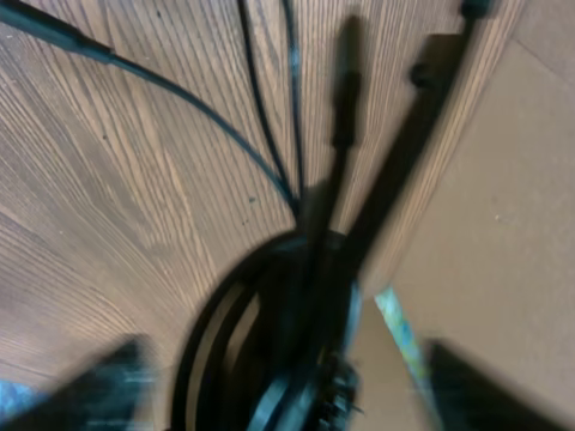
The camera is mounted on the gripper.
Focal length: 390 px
Question: What's the z-distance of the point at (x=266, y=35) from the camera?
Answer: 32.0 cm, roughly.

Question: depth of the point at (x=489, y=354) relative to the point at (x=381, y=143), how much more
Answer: My estimate is 14.5 cm.

Question: How far does the camera sit from the point at (x=248, y=91)?
Answer: Roughly 36.0 cm.

Question: Judge whether the point at (x=309, y=146) lies more than 19 cm away from the camera.
Answer: yes

Question: Where along the depth axis is the point at (x=394, y=313), counting from the camera?
Answer: Maybe 98.8 cm.

